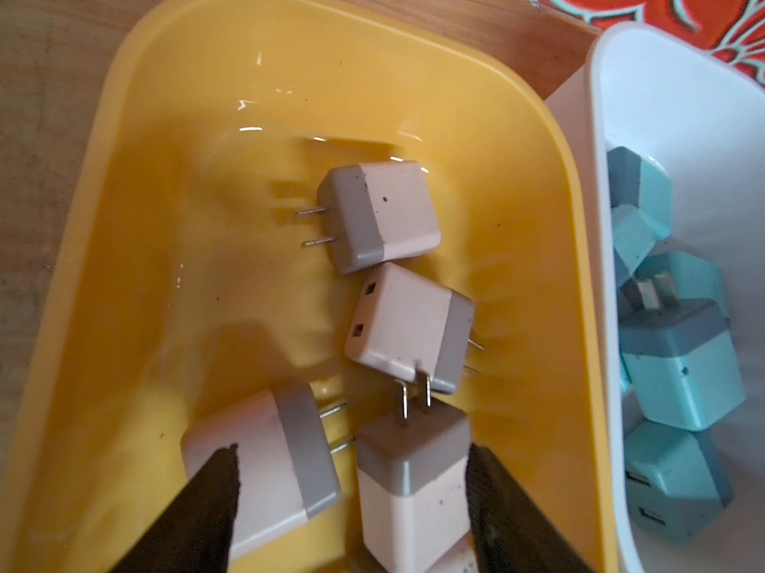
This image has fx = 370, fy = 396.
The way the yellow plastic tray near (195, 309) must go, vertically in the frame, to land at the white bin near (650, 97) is up.
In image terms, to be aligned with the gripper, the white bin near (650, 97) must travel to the left.
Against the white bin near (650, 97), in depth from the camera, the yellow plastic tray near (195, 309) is closer.
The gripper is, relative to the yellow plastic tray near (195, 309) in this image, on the right.
